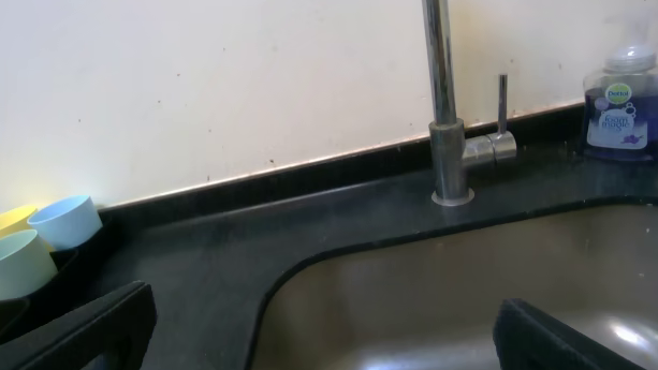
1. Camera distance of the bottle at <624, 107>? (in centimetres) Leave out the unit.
42.9
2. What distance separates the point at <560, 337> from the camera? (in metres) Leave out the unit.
0.076
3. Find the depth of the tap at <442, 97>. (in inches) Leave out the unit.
15.4
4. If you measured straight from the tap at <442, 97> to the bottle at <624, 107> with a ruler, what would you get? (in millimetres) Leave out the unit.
235
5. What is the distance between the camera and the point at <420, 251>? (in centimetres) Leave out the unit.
38.0
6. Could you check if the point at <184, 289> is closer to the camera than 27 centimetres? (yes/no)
No.
